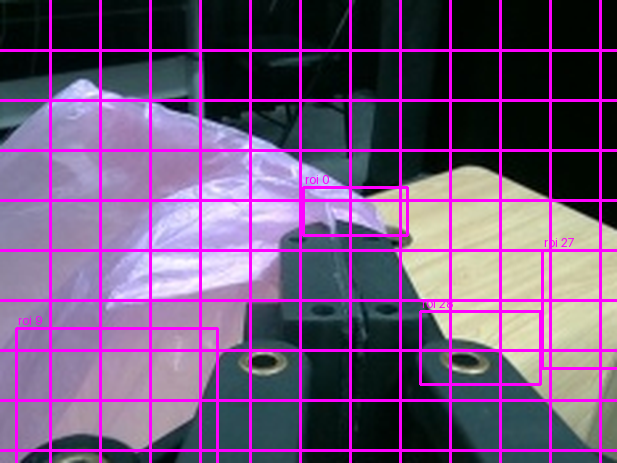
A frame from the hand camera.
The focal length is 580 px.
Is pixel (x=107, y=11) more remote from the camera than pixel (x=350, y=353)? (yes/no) yes
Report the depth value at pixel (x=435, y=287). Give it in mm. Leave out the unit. 579
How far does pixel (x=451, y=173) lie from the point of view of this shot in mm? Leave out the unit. 816
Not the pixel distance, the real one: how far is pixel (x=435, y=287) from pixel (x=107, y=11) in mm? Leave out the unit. 1995
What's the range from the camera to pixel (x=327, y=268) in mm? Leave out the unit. 99
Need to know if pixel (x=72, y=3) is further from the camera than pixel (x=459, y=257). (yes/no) yes
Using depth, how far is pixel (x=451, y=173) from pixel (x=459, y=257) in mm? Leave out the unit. 221
